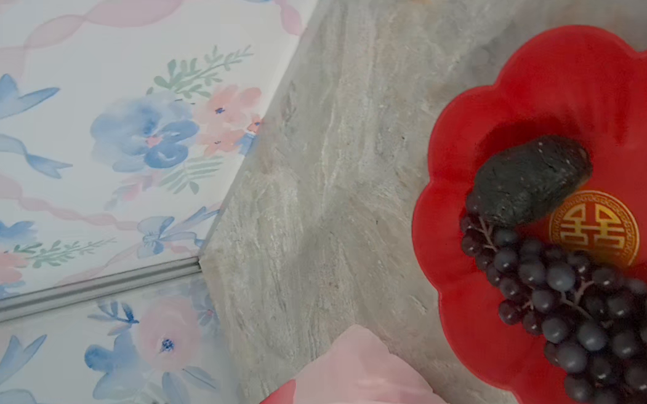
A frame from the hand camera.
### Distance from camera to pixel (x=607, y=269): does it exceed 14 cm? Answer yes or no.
Yes.

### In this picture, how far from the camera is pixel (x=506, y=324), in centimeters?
32.1 cm.

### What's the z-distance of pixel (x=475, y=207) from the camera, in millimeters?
322 mm.

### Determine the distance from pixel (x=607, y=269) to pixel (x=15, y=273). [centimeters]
84.0 cm.

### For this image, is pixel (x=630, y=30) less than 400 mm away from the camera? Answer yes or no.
Yes.

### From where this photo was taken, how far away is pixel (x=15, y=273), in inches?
29.0 in.

